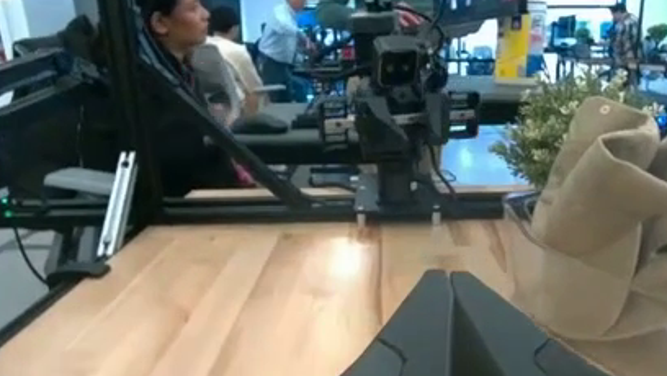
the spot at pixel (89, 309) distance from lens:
53.0cm.
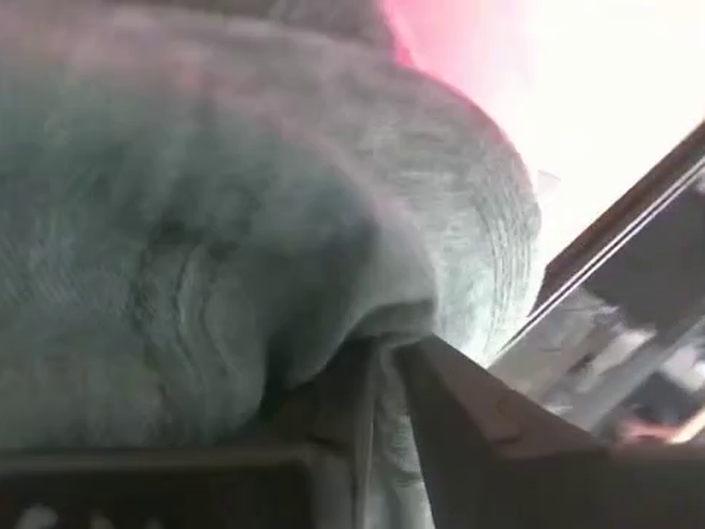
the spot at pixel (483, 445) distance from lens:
6.4cm.
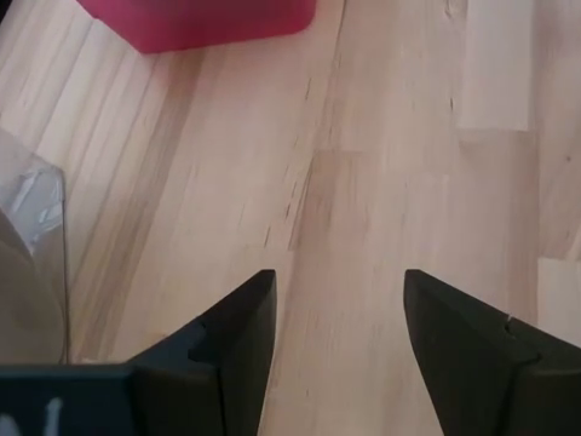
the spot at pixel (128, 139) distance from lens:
33.0cm.
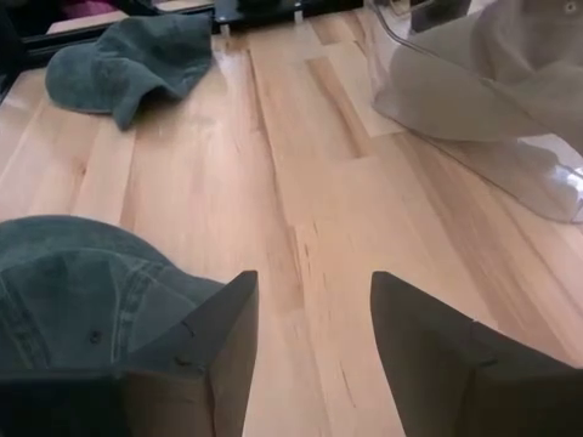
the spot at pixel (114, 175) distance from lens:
36.2cm.
